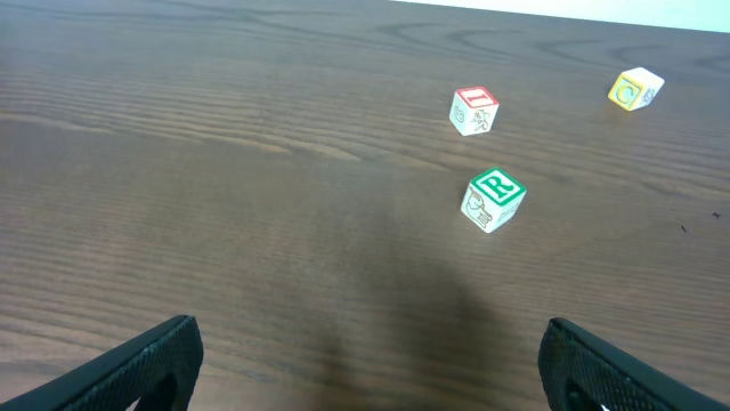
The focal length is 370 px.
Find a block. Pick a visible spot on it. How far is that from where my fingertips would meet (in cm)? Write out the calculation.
Where the fingertips would meet: pixel (364, 337), depth ≈ 9.5 cm
Block: pixel (495, 192), depth ≈ 25.7 cm
Forward = object depth - fingertip depth = 25.7 - 9.5 = 16.2 cm
Right of the fingertips ≈ 9.0 cm
Down from the fingertips ≈ -4.3 cm
Straight-line distance = √(forward² + right² + down²) = √(16.2² + 9.0² + (-4.3)²) = 19.0 cm
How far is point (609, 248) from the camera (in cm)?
26.9
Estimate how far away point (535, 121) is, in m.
0.36
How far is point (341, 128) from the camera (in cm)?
34.3
